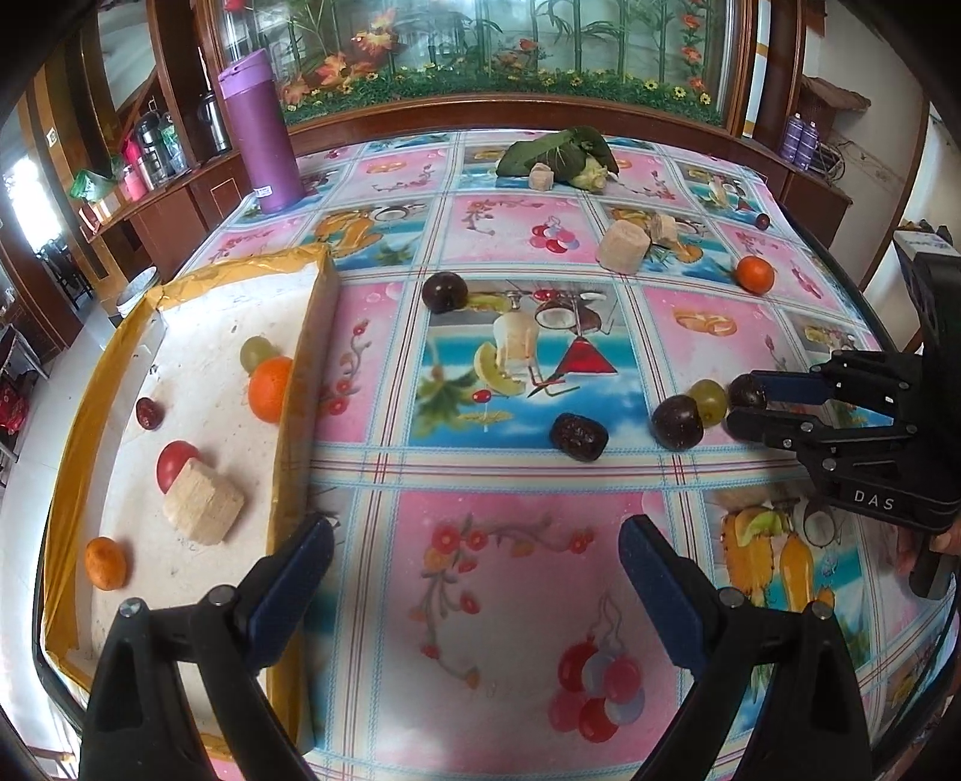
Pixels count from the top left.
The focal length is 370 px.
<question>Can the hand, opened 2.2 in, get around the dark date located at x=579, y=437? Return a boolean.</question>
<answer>True</answer>
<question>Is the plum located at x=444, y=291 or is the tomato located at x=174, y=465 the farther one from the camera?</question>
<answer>From the camera's viewpoint, the farther of the plum located at x=444, y=291 and the tomato located at x=174, y=465 is the plum.</answer>
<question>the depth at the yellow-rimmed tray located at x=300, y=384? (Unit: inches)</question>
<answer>The depth of the yellow-rimmed tray located at x=300, y=384 is 6.2 in.</answer>
